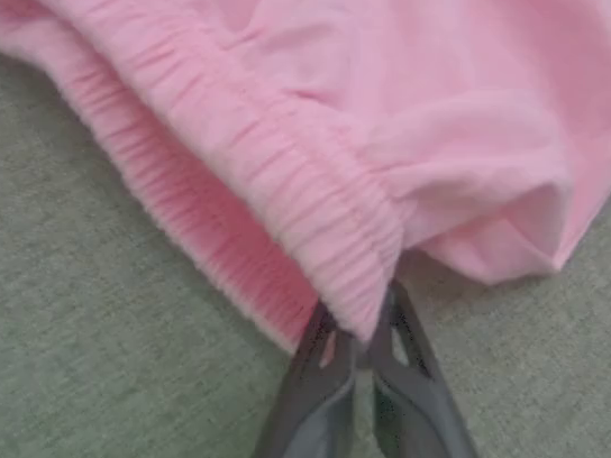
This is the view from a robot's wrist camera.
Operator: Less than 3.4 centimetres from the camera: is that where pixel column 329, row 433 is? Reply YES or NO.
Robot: NO
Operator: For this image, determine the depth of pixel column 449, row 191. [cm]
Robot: 10.6 centimetres
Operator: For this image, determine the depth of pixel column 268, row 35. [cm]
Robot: 13.0 centimetres
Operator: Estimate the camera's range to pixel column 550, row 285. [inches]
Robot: 5.2 inches
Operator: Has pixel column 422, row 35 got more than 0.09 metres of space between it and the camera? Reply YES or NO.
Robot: YES
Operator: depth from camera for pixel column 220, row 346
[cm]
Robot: 11.2 centimetres
